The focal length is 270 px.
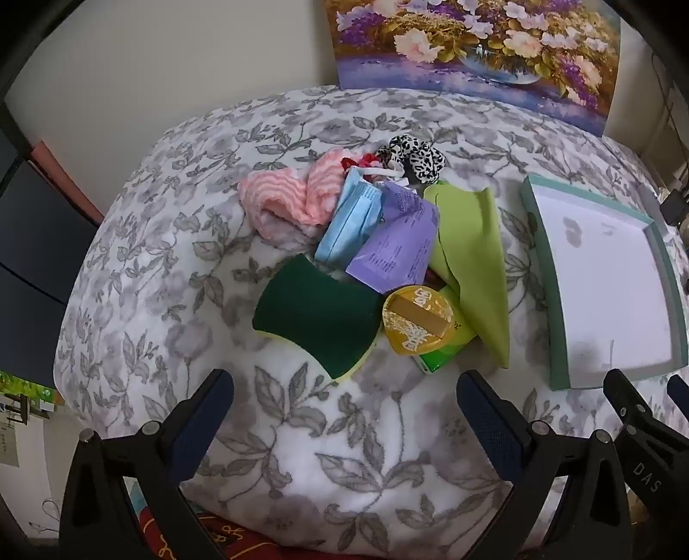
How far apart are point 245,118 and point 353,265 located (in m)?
0.439

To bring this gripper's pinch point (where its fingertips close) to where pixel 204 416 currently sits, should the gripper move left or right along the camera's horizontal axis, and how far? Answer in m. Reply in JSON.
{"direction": "left", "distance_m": 0.050}

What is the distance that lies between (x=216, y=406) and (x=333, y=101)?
0.479 m

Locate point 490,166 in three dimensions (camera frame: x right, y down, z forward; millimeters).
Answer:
(185, -164, 267)

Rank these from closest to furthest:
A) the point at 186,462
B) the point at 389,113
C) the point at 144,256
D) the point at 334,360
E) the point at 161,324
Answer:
the point at 186,462
the point at 334,360
the point at 161,324
the point at 144,256
the point at 389,113

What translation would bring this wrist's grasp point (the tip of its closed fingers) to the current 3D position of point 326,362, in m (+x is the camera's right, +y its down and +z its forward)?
(-0.011, 0.012, 0.052)

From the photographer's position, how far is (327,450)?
7.15 inches

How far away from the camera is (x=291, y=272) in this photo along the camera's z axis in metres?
0.211

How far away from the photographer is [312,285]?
0.203 metres

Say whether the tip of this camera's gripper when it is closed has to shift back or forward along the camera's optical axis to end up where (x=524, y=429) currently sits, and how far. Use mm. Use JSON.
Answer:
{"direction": "back", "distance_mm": 69}

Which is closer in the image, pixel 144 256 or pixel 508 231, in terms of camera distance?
pixel 508 231

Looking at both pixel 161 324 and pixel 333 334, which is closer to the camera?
pixel 333 334

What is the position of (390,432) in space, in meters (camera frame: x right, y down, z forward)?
(0.036, 0.104, 0.180)

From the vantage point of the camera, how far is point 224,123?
414 mm

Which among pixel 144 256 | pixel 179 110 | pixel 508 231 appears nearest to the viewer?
pixel 508 231

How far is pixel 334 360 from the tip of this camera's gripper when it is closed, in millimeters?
53

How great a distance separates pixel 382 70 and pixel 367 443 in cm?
54.9

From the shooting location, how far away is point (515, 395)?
0.568 ft

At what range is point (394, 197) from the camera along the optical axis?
0.648 feet

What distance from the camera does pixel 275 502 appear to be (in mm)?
166

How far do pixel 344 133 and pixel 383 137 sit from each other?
0.185 ft

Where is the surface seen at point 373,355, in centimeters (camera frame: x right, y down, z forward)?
(2.5, 4.7, 20.7)

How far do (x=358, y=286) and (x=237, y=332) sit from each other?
123 mm

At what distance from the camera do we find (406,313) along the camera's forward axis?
173mm

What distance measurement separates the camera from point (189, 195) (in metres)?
0.332

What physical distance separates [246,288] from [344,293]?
111 mm

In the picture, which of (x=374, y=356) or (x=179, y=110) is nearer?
(x=374, y=356)
